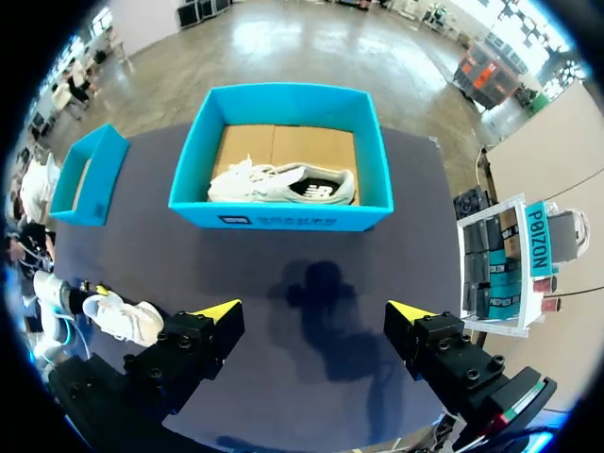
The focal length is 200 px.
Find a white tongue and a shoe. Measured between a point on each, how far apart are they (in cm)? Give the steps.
White tongue: at (290, 176), depth ~ 31.9 cm
Shoe: at (255, 176), depth ~ 34.1 cm
Offset across the image ~ 6.9 cm
Depth offset = 34.1 - 31.9 = 2.2 cm
Distance = sqrt(offset across the image**2 + depth offset**2) = sqrt(6.9**2 + 2.2**2) = 7.2 cm
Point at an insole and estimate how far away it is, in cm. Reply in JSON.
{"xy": [311, 188], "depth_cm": 39.1}
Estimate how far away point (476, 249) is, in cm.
106.6
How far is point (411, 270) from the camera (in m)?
0.43
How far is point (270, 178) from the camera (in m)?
0.33
